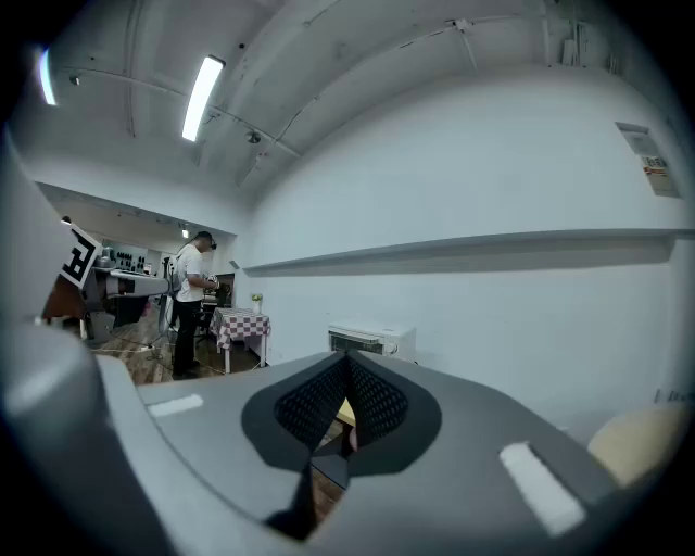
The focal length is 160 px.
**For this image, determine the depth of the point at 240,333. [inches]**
73 in

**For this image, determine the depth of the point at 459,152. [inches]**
29 in

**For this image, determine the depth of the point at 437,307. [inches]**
36 in

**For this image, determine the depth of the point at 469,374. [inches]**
28 in

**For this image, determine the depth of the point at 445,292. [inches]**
35 in

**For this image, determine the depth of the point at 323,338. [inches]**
57 in

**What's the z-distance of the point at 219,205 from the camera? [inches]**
103 in

